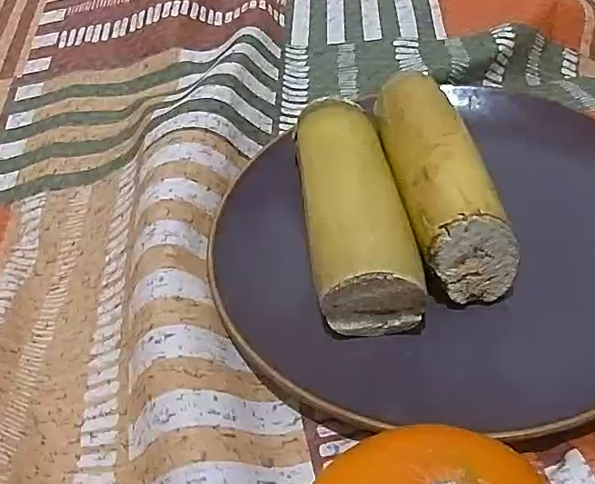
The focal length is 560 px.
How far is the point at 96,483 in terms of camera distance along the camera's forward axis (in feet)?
0.567

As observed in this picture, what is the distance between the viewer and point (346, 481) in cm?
11.0

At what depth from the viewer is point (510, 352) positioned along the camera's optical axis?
171 millimetres

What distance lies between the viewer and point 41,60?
1.151 ft

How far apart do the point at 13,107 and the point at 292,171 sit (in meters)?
0.219

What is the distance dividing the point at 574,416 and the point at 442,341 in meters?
0.052

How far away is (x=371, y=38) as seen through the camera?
35.6 centimetres

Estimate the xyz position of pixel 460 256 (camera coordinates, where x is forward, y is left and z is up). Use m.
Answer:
(0.183, -0.054, -0.004)

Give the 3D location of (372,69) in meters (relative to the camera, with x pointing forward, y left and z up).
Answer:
(0.335, -0.042, 0.108)

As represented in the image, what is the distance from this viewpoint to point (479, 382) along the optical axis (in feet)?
0.533

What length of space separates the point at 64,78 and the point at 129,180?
4.91 inches

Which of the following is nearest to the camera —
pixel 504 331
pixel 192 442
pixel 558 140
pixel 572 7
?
pixel 192 442

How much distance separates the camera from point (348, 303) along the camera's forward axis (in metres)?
0.178

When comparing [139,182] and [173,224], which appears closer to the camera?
[173,224]

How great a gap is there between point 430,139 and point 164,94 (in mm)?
174

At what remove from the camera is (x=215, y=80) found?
0.288 meters

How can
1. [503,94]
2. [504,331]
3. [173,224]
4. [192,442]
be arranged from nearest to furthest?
[192,442], [504,331], [173,224], [503,94]

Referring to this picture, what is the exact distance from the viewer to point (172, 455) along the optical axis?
6.05 inches

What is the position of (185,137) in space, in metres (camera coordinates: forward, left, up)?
(0.253, 0.053, 0.049)

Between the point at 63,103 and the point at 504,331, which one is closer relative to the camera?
the point at 504,331

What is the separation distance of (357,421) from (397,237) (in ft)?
0.209

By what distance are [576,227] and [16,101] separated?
0.340 metres

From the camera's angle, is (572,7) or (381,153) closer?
(381,153)
